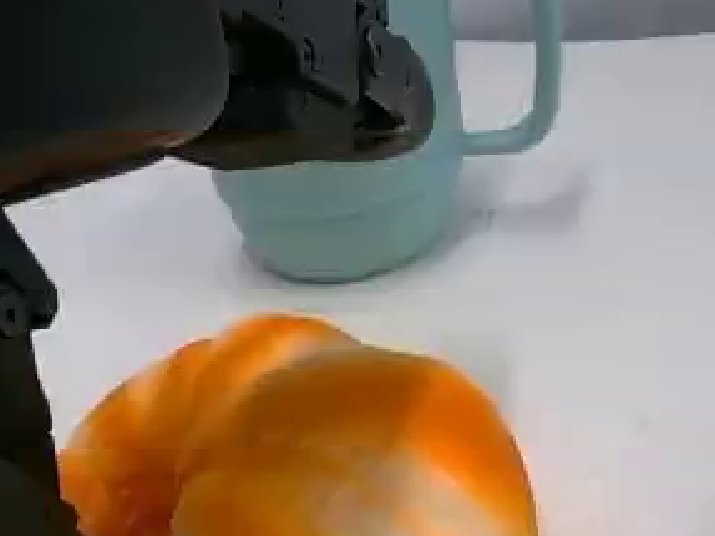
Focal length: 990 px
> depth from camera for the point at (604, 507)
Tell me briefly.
Its depth is about 7.8 inches.
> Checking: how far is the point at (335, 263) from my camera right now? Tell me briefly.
It's 11.3 inches away.
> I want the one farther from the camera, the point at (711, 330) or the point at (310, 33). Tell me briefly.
My answer is the point at (711, 330).
